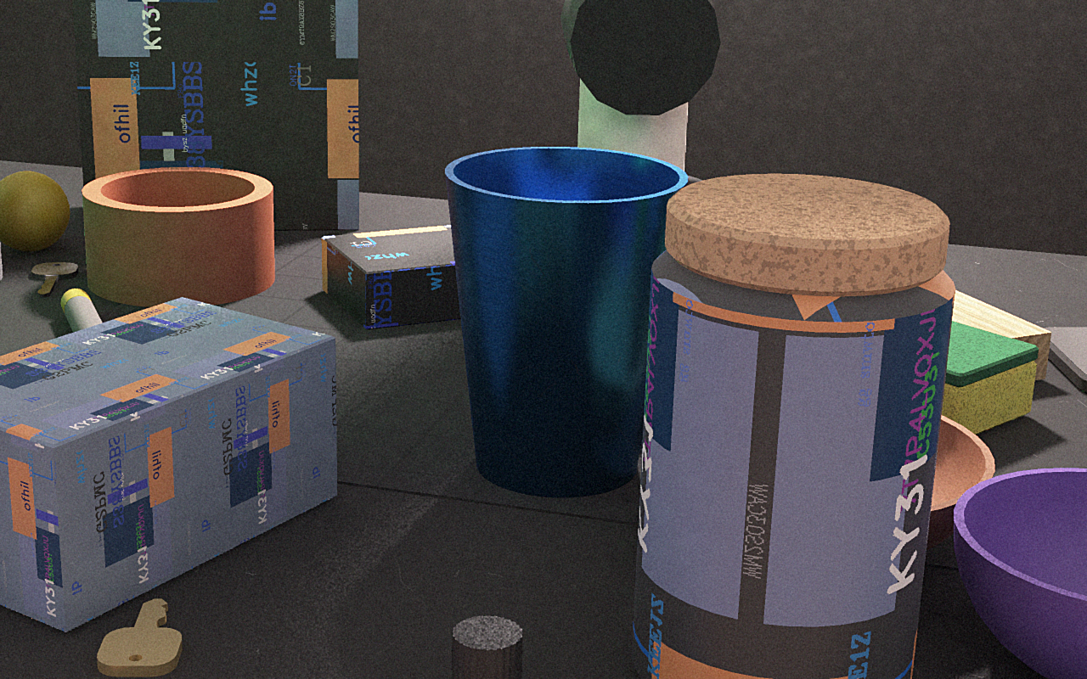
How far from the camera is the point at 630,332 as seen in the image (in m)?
0.603

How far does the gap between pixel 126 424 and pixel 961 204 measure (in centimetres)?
83.5

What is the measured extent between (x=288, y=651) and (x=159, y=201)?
42.9cm

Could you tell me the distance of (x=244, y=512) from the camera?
0.576 m

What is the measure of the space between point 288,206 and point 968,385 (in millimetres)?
432

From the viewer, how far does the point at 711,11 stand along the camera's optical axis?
86.6cm

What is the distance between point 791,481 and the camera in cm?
44.1

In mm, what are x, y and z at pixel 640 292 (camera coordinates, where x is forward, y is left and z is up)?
(599, -34, 17)

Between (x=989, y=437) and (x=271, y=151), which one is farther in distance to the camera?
(x=271, y=151)

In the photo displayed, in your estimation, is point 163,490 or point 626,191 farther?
point 626,191

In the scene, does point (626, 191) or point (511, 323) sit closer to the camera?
point (511, 323)

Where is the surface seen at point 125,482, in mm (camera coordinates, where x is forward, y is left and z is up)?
(524, 129, -44)

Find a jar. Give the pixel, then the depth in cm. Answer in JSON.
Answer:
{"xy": [790, 429], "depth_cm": 43.7}

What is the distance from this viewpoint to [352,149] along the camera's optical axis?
0.955 meters

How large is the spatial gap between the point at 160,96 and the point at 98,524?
1.509ft

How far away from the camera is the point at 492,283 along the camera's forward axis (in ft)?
1.954

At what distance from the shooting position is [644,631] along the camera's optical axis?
0.486 meters

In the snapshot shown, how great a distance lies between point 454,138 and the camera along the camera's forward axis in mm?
1300
